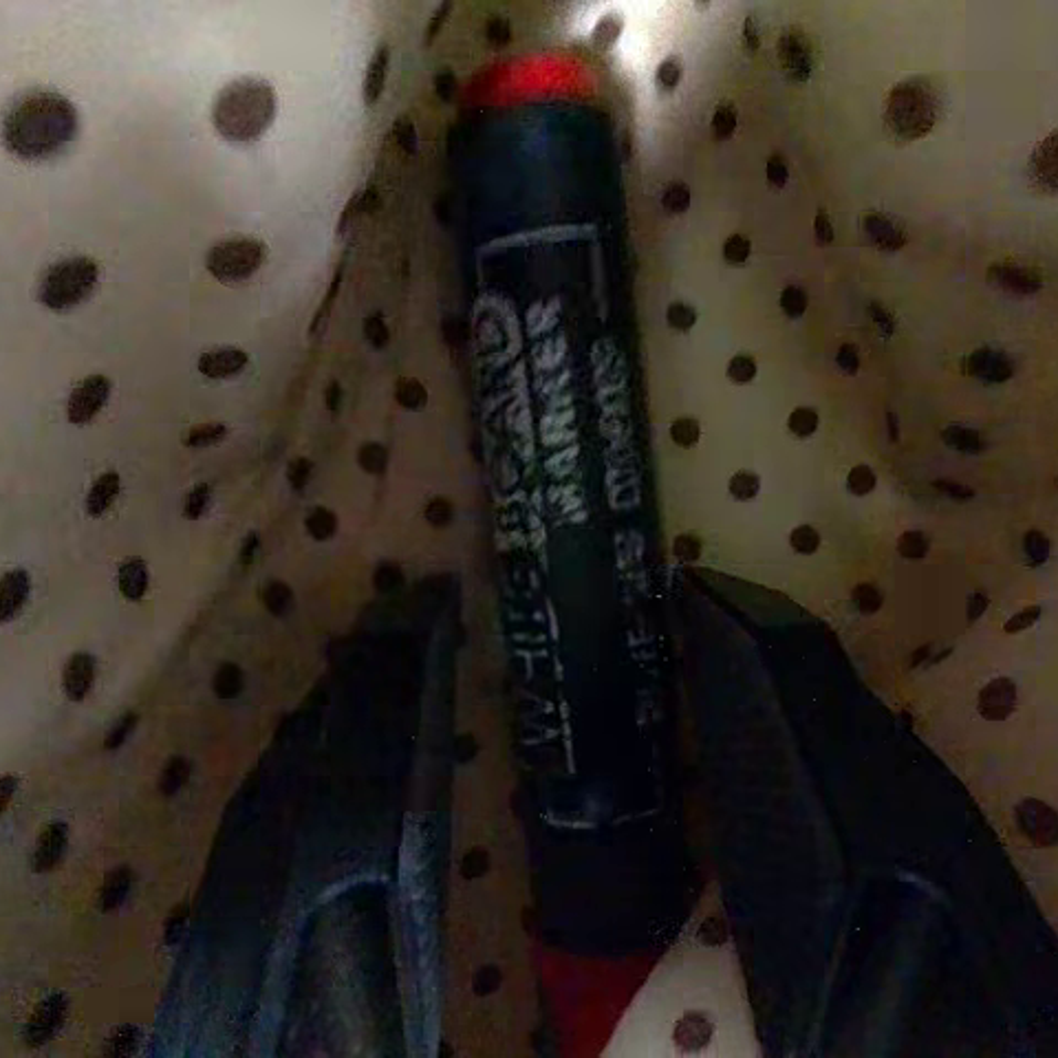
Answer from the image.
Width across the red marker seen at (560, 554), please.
1.8 cm
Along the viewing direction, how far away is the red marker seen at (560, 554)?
9.8 cm
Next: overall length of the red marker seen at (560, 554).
10.0 cm
